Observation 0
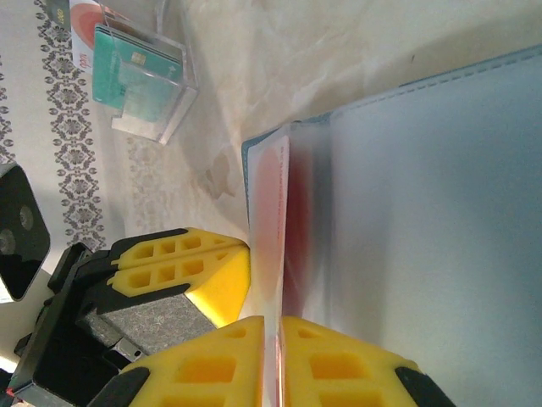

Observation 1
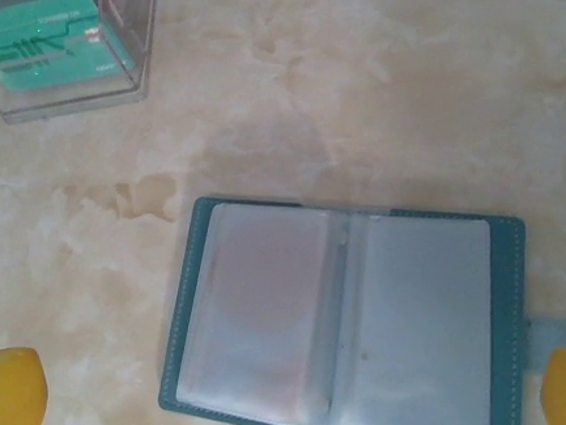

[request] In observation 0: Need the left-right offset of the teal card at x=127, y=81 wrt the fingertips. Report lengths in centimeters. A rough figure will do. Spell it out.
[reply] Left by ten centimetres
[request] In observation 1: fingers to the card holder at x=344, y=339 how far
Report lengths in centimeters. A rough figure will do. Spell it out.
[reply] Thirteen centimetres
